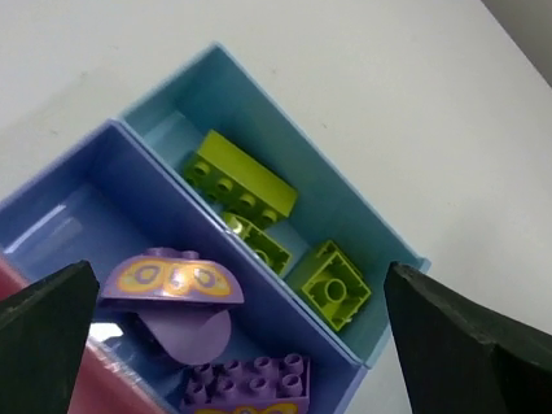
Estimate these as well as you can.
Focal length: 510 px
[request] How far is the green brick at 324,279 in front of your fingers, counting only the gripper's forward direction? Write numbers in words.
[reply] seventy-five millimetres
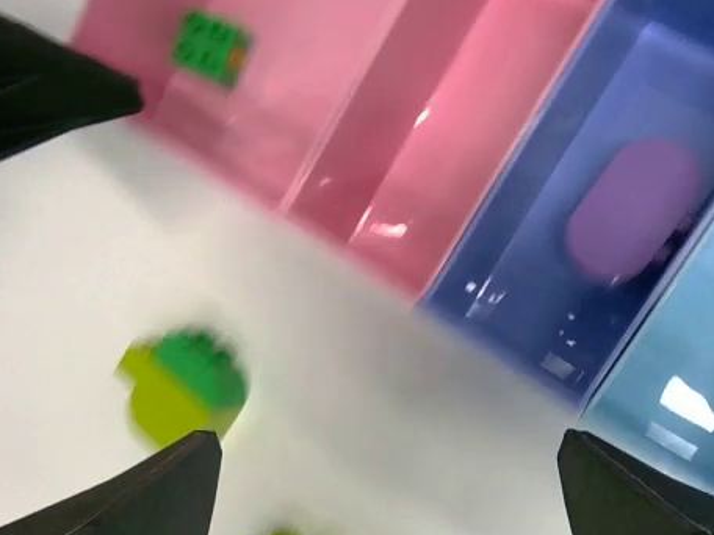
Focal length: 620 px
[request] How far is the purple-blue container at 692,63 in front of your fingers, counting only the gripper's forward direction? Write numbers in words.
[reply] one hundred ninety-nine millimetres
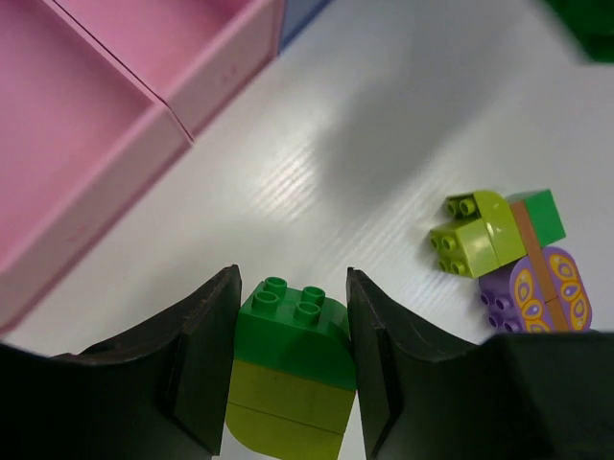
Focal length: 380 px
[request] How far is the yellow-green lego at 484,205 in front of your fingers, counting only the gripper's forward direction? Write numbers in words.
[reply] seventy millimetres
